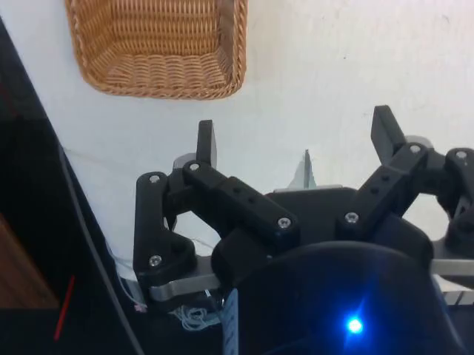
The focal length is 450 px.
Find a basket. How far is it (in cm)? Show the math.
Position in the image: (152, 48)
Opposite edges: (75, 49), (245, 49)
Size in the image = 245 - 75 = 170 px
Actual size ≈ 19.2 cm
Distance = focal length × actual size / size in the image = 450 × 19.2 / 170 = 50.8 cm
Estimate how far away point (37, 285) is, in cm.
107.5
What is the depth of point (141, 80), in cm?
55.4
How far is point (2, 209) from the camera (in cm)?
121.2
